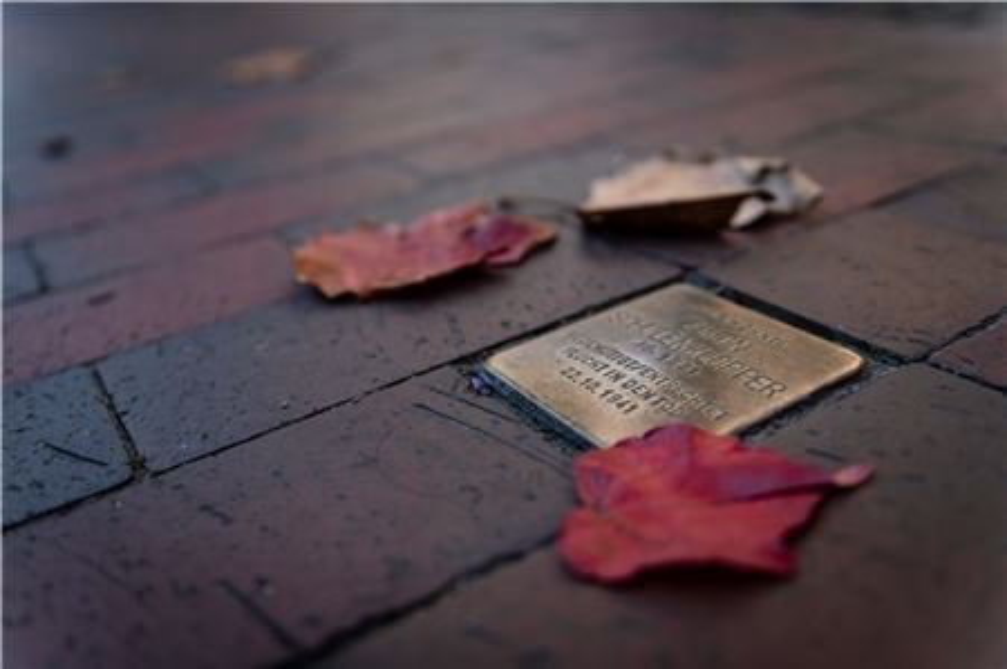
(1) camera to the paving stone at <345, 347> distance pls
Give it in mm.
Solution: About 563 millimetres from the camera.
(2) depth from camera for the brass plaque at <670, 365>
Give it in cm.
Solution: It's about 51.0 centimetres away.
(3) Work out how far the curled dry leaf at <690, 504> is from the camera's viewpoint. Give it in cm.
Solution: Looks like 43.5 centimetres.
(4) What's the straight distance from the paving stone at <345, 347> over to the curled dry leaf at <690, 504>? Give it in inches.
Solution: 7.1 inches or so.
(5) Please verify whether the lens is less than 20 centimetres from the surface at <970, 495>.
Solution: no
